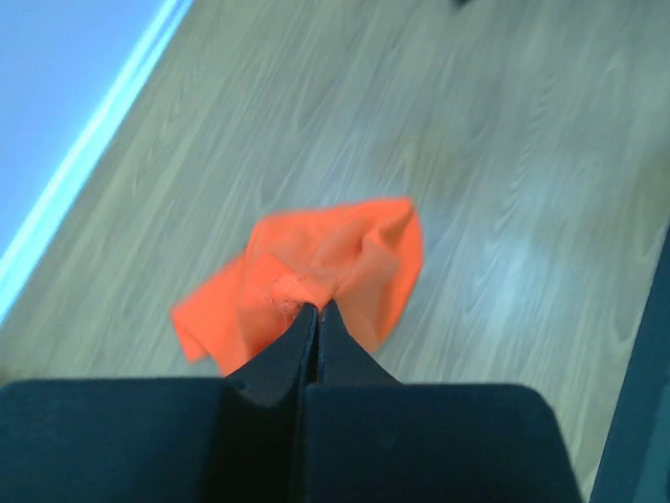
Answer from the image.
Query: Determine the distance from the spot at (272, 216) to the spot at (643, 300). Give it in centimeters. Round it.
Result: approx. 46 centimeters
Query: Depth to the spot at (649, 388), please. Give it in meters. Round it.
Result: approx. 0.46 meters
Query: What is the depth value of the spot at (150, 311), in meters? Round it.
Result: approx. 0.51 meters
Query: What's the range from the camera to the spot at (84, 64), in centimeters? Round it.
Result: approx. 53 centimeters
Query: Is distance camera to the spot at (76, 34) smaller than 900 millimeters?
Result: yep
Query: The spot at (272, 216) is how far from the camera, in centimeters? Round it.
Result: approx. 53 centimeters
